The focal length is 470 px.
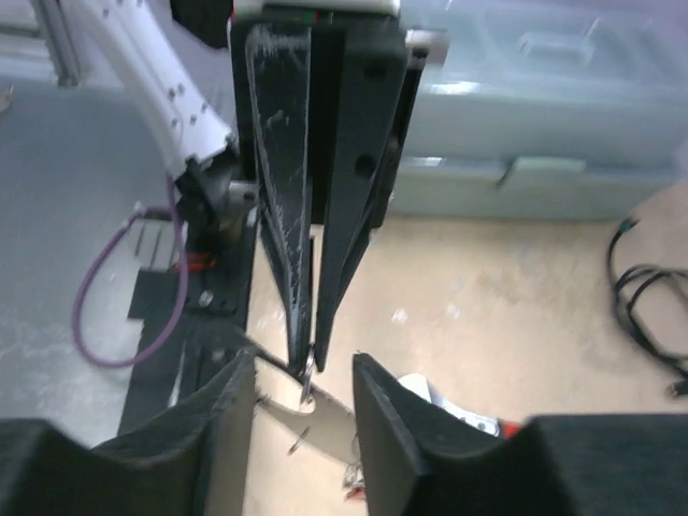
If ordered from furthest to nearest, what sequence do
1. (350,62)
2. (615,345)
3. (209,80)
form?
(209,80) → (615,345) → (350,62)

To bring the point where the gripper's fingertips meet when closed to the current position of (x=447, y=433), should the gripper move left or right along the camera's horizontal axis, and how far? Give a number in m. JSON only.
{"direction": "right", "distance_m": 0.029}

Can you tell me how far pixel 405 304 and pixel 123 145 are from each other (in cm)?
43.5

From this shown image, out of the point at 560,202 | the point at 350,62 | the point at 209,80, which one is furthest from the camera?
the point at 209,80

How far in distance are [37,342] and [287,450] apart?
28.3cm

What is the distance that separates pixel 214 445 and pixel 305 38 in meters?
0.128

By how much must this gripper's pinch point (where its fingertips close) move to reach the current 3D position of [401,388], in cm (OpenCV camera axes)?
(2.5, -0.1, -4.8)

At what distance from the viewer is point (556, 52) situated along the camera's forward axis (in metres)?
0.550

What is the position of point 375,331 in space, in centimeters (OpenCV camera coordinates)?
(3.6, 8.6, 55.0)

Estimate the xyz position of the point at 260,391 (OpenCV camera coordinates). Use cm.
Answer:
(-8.9, 14.3, 49.0)

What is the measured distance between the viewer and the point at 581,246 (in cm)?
68.5

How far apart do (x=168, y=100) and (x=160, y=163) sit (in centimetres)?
20.7

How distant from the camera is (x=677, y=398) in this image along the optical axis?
581 millimetres

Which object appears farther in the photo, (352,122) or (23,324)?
(23,324)

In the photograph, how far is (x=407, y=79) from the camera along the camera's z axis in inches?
7.18

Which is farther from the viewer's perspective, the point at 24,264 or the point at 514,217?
the point at 514,217

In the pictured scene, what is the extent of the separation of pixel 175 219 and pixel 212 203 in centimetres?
10.9

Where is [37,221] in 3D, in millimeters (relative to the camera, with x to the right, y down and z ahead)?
(-369, -43, 534)

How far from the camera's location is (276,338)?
523mm

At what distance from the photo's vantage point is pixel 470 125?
20.65 inches

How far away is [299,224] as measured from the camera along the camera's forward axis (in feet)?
0.571

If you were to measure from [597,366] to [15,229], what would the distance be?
71.6cm

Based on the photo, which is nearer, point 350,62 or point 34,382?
point 350,62

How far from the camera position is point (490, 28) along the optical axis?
552 mm

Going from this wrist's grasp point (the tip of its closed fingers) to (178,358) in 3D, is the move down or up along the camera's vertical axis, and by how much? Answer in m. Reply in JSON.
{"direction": "down", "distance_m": 0.079}

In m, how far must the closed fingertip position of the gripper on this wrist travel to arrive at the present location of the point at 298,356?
0.035

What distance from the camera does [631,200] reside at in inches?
26.20
